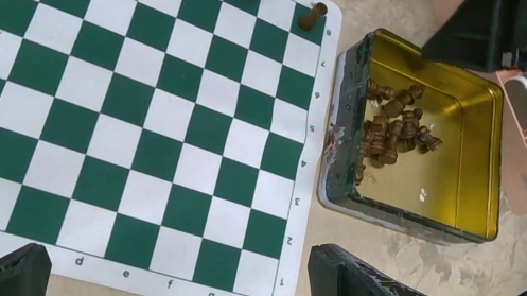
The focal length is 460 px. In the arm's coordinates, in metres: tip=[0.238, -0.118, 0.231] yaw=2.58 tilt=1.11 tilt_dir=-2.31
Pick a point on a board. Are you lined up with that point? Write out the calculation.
Board: at (109, 133)
Where the gripper would land, going straight down: (100, 276)
Offset right in the image ≈ 0.001 m
Offset up in the image ≈ 0.114 m
Image right, in the arm's axes = (cos(yaw), sin(yaw)) = (cos(2.58), sin(2.58)) = (-0.846, 0.533)
Image up, in the arm's axes = (-sin(yaw), cos(yaw)) = (-0.533, -0.846)
Move = offset right × image right + offset up × image up = 0.001 × (-0.846, 0.533) + 0.114 × (-0.533, -0.846) = (-0.062, -0.096) m
New position = tip + move = (0.238, -0.118) + (-0.062, -0.096) = (0.176, -0.214) m
Length of the move = √((-0.062)² + (-0.096)²) = 0.114 m
Lined up (within 0.02 m)? 0.114 ≥ 0.02, so no
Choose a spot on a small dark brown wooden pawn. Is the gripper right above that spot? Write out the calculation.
Small dark brown wooden pawn: at (309, 19)
Where the gripper would land, going straight down: (100, 276)
Offset right in the image ≈ 0.185 m
Offset up in the image ≈ 0.247 m
Image right, in the arm's axes = (cos(yaw), sin(yaw)) = (cos(2.58), sin(2.58)) = (-0.846, 0.533)
Image up, in the arm's axes = (-sin(yaw), cos(yaw)) = (-0.533, -0.846)
Move = offset right × image right + offset up × image up = 0.185 × (-0.846, 0.533) + 0.247 × (-0.533, -0.846) = (-0.288, -0.110) m
New position = tip + move = (0.238, -0.118) + (-0.288, -0.110) = (-0.050, -0.228) m
Length of the move = √((-0.288)² + (-0.110)²) = 0.308 m
Lined up (within 0.02 m)? 0.308 ≥ 0.02, so no
